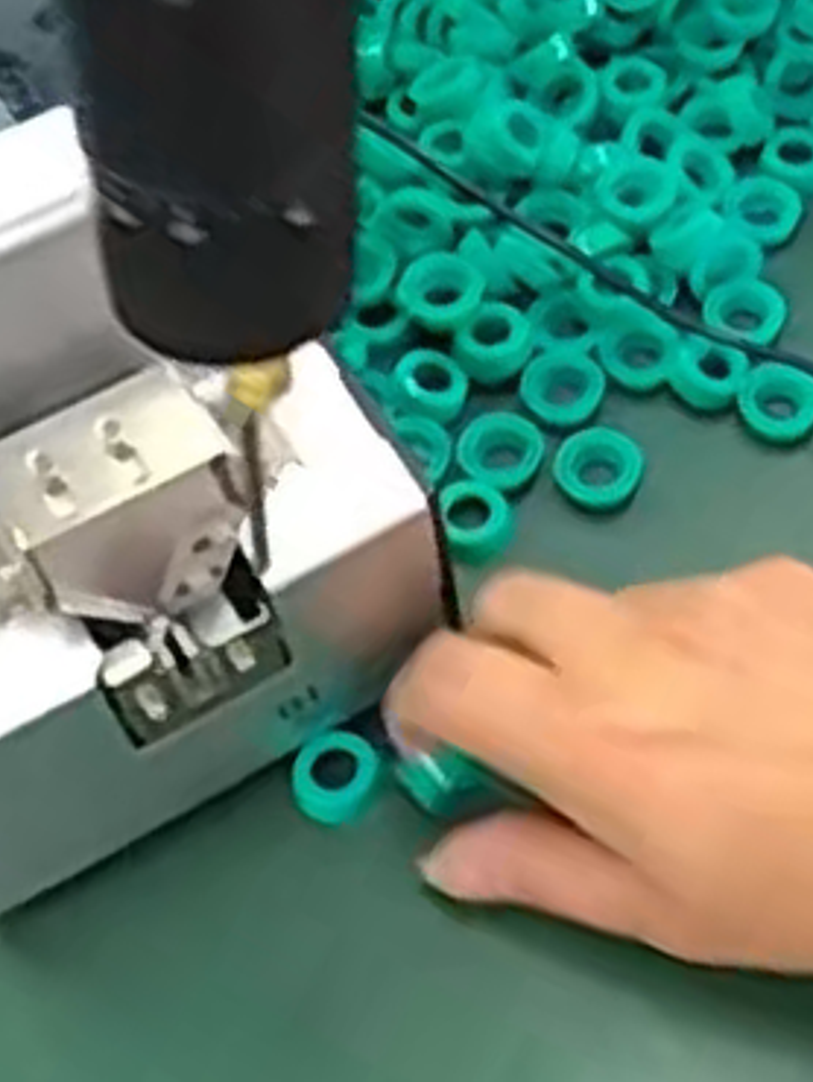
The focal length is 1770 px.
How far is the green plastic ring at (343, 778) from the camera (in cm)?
41.7
